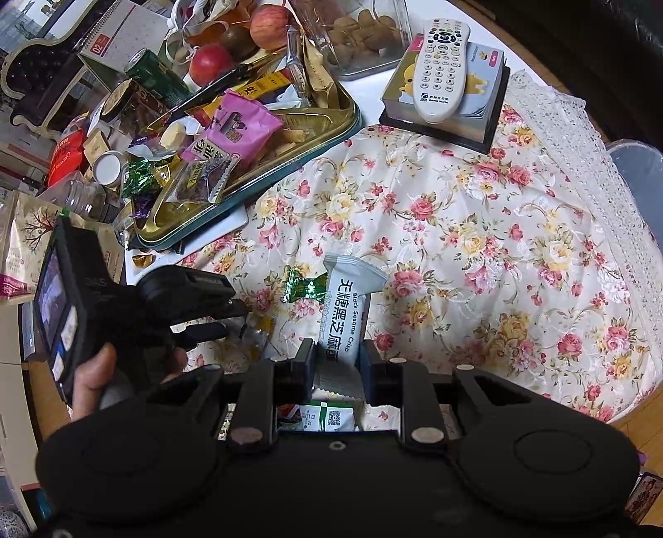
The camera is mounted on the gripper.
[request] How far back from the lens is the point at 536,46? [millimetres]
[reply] 535mm
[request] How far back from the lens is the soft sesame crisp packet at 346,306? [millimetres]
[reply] 138mm
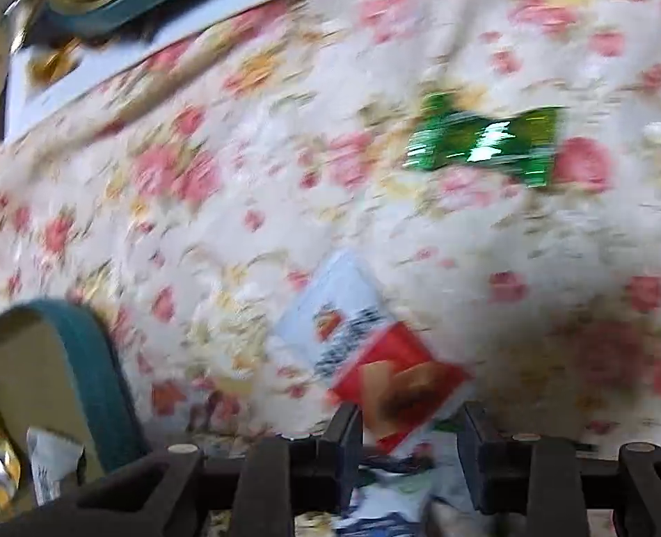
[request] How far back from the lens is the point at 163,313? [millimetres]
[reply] 239mm
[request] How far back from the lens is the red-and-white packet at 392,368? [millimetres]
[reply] 190mm
